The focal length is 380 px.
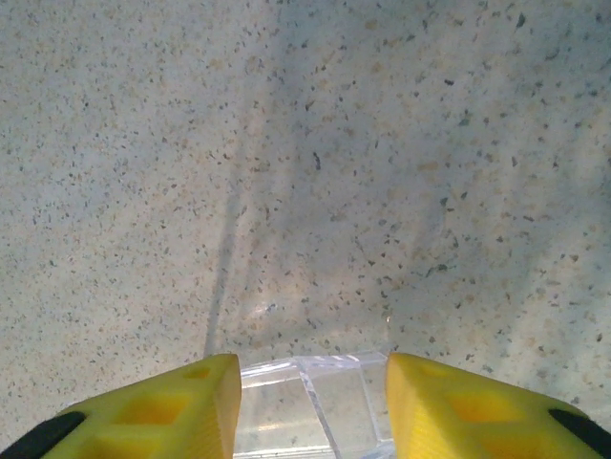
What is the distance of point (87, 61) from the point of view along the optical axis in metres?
0.213

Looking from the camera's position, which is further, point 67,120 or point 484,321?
point 67,120

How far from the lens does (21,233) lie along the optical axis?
24.8 cm

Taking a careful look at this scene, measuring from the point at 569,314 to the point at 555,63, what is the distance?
0.083m

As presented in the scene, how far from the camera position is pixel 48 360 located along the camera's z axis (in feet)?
0.797

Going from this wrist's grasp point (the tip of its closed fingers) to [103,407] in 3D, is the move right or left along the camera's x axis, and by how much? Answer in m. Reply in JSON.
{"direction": "left", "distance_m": 0.037}

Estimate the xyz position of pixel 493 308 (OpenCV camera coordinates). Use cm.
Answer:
(6.7, 2.7, 13.3)

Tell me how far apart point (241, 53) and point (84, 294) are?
0.167 m

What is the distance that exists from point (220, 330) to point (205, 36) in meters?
0.142

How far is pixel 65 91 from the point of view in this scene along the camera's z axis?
0.222m

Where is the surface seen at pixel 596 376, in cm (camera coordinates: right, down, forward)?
(9.5, 4.7, 12.1)

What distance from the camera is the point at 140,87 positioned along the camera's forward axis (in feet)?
0.647

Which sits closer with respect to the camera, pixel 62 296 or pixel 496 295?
pixel 496 295

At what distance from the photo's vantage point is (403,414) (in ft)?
0.258

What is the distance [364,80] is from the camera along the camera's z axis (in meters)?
0.148

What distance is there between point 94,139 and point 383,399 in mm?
206

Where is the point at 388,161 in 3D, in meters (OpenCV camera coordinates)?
(0.032, -0.028, 0.146)

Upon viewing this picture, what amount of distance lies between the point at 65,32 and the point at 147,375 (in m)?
0.206

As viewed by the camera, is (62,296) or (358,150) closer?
(358,150)

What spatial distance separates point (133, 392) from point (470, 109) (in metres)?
0.133

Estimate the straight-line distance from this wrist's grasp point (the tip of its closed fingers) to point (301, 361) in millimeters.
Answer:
77

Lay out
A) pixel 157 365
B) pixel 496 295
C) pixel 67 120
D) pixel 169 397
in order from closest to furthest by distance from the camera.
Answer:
pixel 169 397, pixel 496 295, pixel 157 365, pixel 67 120

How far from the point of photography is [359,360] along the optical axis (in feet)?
0.508

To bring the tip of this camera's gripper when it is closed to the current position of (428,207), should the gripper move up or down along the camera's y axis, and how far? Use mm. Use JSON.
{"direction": "up", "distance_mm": 44}

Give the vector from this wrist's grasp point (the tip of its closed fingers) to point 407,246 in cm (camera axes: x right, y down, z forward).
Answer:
(3.7, -3.0, 5.1)

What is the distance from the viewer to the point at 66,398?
9.32 inches

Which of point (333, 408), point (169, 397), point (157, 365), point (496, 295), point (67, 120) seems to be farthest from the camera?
point (67, 120)
